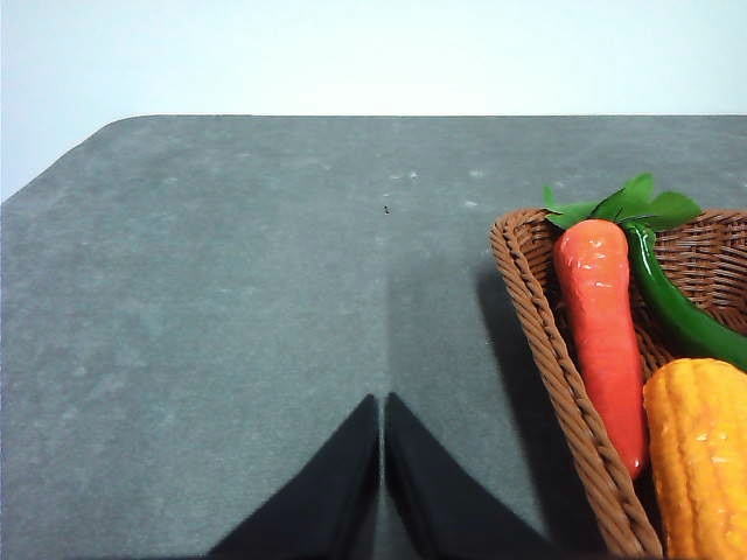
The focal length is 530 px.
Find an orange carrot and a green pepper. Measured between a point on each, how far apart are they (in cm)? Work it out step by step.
Orange carrot: at (592, 268), depth ≈ 28.3 cm
Green pepper: at (702, 337), depth ≈ 28.0 cm
Offset in the image plane ≈ 6.7 cm
Depth offset = 28.3 − 28.0 = 0.3 cm
Distance = √(offset in the image plane² + depth offset²) = √(6.7² + 0.3²) = 6.7 cm
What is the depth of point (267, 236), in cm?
43.9
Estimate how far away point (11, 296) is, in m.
0.361
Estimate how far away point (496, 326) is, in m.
0.343
